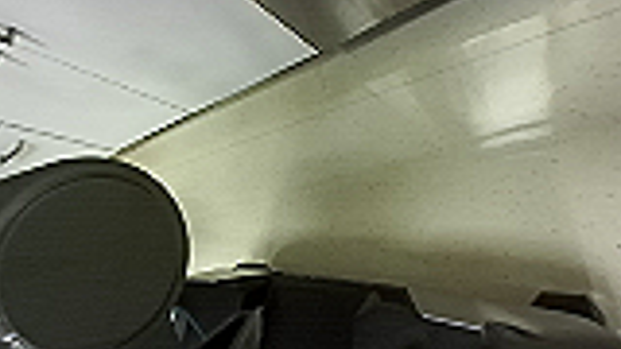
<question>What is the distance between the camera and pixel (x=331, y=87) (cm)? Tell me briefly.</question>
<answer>From the viewpoint of this photo, pixel (x=331, y=87) is 89.0 centimeters away.</answer>
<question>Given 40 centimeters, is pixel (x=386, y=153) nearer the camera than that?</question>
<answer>no</answer>
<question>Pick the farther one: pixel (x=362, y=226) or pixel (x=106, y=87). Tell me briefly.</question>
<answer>Of pixel (x=362, y=226) and pixel (x=106, y=87), the more remote from the camera is pixel (x=106, y=87).</answer>
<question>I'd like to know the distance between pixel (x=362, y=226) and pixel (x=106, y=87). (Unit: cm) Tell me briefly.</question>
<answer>In the real scene, pixel (x=362, y=226) and pixel (x=106, y=87) are separated by 76.1 centimeters, point to point.</answer>
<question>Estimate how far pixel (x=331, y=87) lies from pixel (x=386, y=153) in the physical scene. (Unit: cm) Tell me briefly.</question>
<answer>Going straight from pixel (x=386, y=153) to pixel (x=331, y=87) covers 24.0 centimeters.</answer>
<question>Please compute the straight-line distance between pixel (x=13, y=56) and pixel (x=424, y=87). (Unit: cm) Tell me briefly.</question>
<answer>The distance of pixel (x=13, y=56) from pixel (x=424, y=87) is about 94.0 centimeters.</answer>
